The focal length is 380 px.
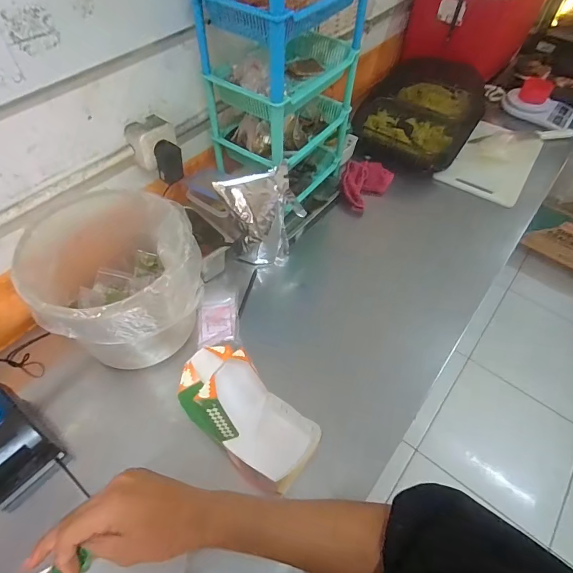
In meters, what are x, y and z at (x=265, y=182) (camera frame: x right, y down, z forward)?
(-0.044, -0.215, 0.784)

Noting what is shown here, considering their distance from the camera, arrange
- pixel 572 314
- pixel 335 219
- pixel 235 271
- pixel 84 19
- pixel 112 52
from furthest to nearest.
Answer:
pixel 572 314 → pixel 335 219 → pixel 235 271 → pixel 112 52 → pixel 84 19

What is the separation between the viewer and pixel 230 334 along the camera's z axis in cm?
75.7

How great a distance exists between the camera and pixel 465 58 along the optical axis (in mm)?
1309

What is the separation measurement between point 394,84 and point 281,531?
1.251 metres

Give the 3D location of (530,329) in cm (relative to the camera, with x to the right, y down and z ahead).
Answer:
(134.8, 23.5, 210.7)

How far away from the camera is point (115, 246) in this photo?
0.806m

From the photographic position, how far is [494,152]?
3.601 ft

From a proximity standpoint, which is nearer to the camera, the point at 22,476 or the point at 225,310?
the point at 22,476

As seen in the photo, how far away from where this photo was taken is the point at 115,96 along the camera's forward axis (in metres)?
0.667

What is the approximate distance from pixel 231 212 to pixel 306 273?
30.5 cm

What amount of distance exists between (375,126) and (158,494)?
1126 mm

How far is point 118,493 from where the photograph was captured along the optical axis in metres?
0.342

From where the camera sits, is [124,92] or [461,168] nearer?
[124,92]

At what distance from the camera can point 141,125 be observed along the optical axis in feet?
2.392

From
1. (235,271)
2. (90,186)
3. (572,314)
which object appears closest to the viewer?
(90,186)

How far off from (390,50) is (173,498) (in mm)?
1460

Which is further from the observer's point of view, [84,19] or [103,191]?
[103,191]

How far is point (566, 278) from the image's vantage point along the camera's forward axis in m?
1.898

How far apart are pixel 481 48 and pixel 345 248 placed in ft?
2.941

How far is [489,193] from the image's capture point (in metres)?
1.044

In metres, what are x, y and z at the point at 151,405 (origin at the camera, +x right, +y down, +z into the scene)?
(-0.281, 0.247, 0.791)

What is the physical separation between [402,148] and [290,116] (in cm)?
41.5
